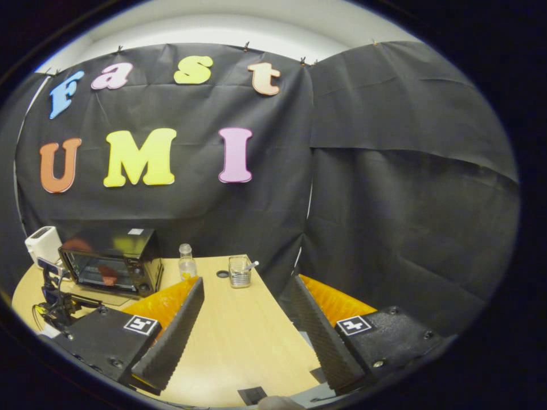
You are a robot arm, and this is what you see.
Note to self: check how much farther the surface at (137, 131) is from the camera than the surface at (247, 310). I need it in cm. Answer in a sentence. The difference in camera distance, the surface at (137, 131) minus the surface at (247, 310), is 13.7 centimetres.
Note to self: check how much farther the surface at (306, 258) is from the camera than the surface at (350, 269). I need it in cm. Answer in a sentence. The difference in camera distance, the surface at (306, 258) minus the surface at (350, 269), is 26.8 centimetres.
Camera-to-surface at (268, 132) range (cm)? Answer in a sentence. The distance between the lens and the surface at (268, 132) is 87.3 centimetres.
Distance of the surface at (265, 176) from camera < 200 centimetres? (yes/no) yes
